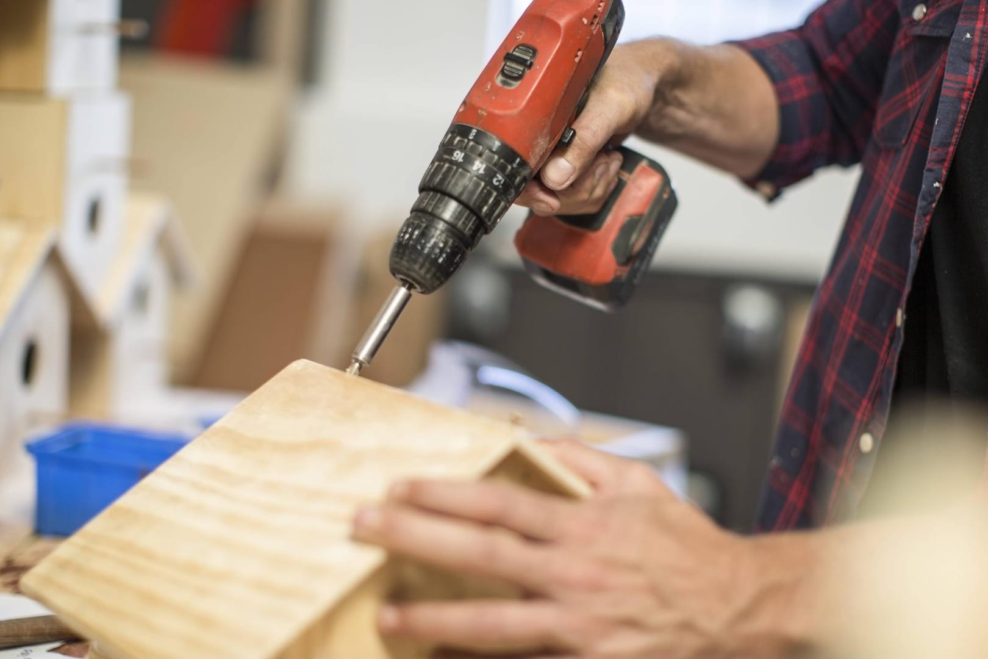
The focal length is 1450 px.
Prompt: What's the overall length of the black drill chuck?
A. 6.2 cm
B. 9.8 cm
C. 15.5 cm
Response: B

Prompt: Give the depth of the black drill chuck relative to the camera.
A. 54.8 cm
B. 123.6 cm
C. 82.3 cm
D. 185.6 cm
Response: C

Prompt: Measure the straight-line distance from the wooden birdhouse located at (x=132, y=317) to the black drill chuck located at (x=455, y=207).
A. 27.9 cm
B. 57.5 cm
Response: B

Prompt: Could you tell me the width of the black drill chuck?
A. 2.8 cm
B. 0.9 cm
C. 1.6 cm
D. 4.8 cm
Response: D

